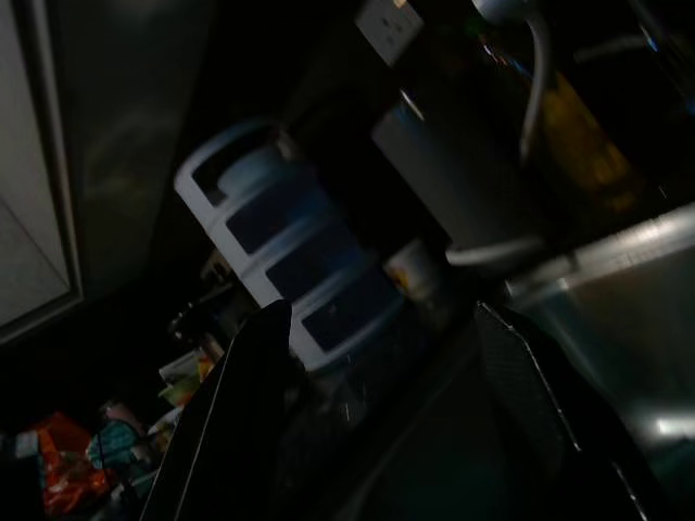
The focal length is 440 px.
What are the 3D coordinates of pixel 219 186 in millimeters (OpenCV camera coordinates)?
(-217, -107, 735)

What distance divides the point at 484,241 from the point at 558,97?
17.1 cm

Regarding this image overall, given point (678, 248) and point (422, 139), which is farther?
point (422, 139)

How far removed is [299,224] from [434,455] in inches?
16.79

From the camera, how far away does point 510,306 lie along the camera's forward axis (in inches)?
19.69

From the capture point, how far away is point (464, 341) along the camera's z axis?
1.615 ft

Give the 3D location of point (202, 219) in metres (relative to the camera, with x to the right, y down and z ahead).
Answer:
(-0.251, -0.052, 0.749)

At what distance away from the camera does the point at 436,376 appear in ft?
1.505

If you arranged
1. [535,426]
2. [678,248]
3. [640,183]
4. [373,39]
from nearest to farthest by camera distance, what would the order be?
[535,426] < [678,248] < [640,183] < [373,39]

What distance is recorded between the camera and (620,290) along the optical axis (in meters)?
0.408

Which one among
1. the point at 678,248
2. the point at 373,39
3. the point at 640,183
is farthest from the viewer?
the point at 373,39

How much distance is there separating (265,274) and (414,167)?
12.30 inches

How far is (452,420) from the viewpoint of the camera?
0.430 meters

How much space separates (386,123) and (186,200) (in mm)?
411

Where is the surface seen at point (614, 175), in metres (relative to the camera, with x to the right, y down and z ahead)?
(0.275, -0.078, 0.460)

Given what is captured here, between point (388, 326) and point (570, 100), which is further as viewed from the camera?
point (388, 326)

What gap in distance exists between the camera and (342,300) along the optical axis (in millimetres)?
712

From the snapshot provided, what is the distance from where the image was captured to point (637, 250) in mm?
391

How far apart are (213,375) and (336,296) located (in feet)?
2.077

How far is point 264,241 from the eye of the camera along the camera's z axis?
72.4 centimetres

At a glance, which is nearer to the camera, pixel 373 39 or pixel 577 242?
pixel 577 242

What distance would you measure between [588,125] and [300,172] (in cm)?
45.8

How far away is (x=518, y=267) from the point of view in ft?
1.696
